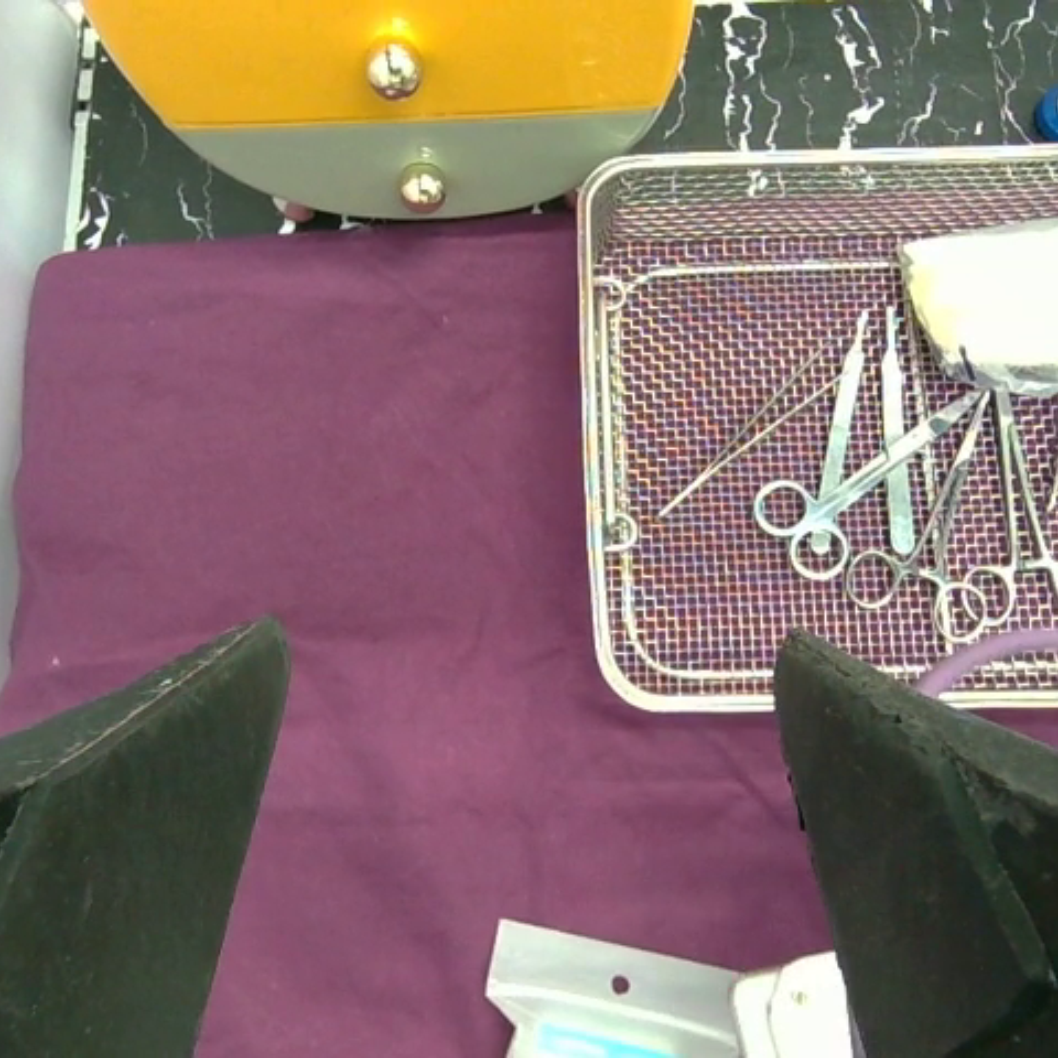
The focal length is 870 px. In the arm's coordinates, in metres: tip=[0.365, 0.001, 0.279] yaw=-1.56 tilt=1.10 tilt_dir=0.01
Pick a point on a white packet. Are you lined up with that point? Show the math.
White packet: pixel (578, 997)
Spot straight below the gripper: (543, 702)
Error right in the picture ~ 0.015 m
Error up in the picture ~ -0.122 m
Picture right, in the arm's axes = (cos(yaw), sin(yaw)) = (cos(-1.56), sin(-1.56)) = (0.011, -1.000)
Picture up, in the arm's axes = (-sin(yaw), cos(yaw)) = (1.000, 0.011)
Move = error right * picture right + error up * picture up = 0.015 * (0.011, -1.000) + (-0.122) * (1.000, 0.011) = (-0.122, -0.016) m
New position = tip + move = (0.365, 0.001) + (-0.122, -0.016) = (0.243, -0.015) m
Length of the move = sqrt((-0.122)**2 + (-0.016)**2) = 0.123 m
Lined up (within 0.02 m)? 0.123 >= 0.02, so no
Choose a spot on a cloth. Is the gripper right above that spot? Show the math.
Cloth: pixel (318, 430)
Spot straight below the gripper: (543, 702)
Error right in the picture ~ -0.115 m
Error up in the picture ~ 0.136 m
Picture right, in the arm's axes = (cos(yaw), sin(yaw)) = (cos(-1.56), sin(-1.56)) = (0.011, -1.000)
Picture up, in the arm's axes = (-sin(yaw), cos(yaw)) = (1.000, 0.011)
Move = error right * picture right + error up * picture up = -0.115 * (0.011, -1.000) + 0.136 * (1.000, 0.011) = (0.135, 0.116) m
New position = tip + move = (0.365, 0.001) + (0.135, 0.116) = (0.500, 0.117) m
Length of the move = sqrt(0.135**2 + 0.116**2) = 0.178 m
Lined up (within 0.02 m)? 0.178 >= 0.02, so no
